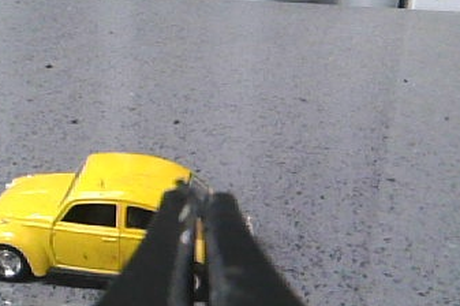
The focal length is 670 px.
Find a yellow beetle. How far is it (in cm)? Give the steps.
Pixel: (81, 221)
Edge pixels: (81, 168), (88, 271)
Apparent size = sqrt((88 - 81)^2 + (271 - 168)^2) = 103 px
Actual size: about 3.9 cm
Distance from the camera = focal length * actual size / apparent size = 670 * 3.9 / 103 = 25.4 cm
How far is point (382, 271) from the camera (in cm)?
27.7
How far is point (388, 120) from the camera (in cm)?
41.3
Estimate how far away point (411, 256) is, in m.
0.29
